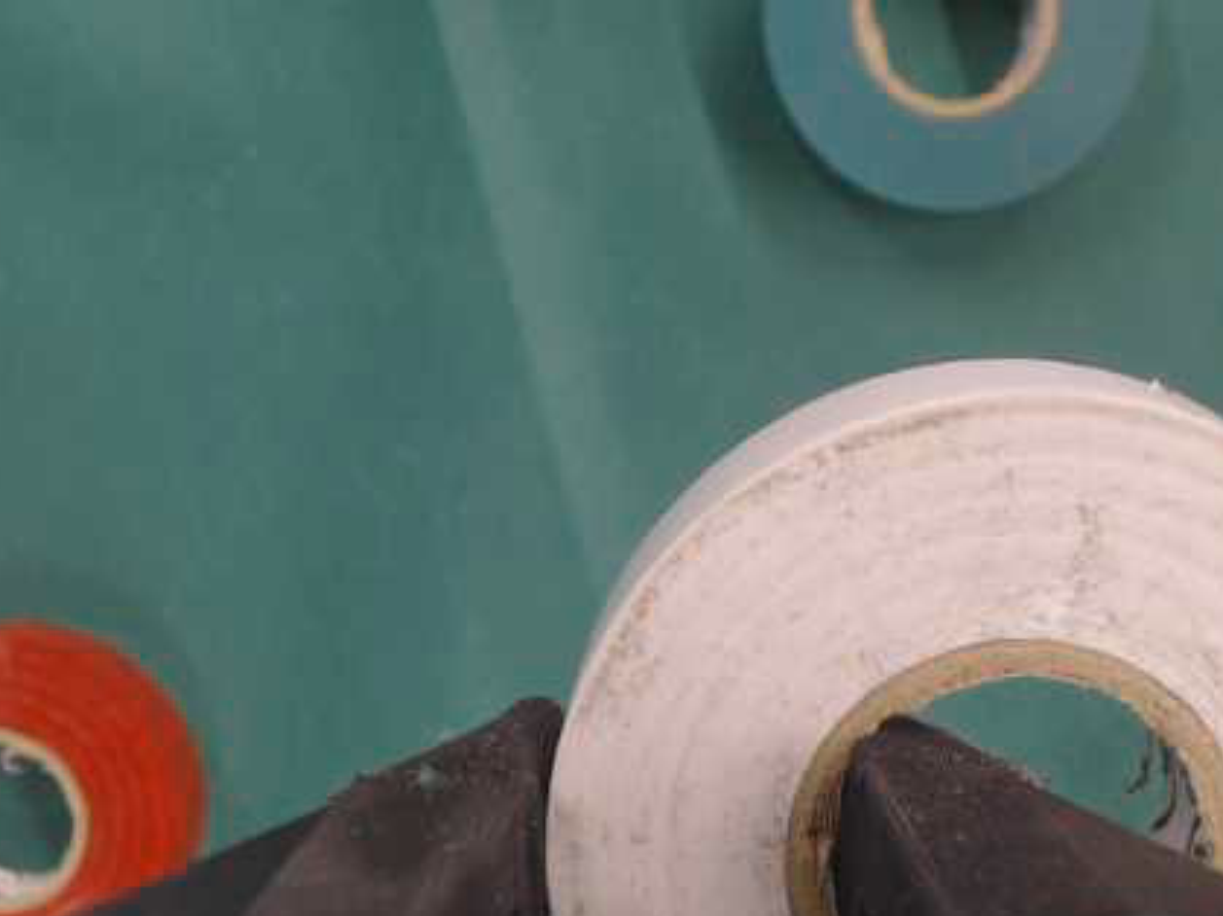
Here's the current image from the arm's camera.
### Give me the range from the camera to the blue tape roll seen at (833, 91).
34.5 cm

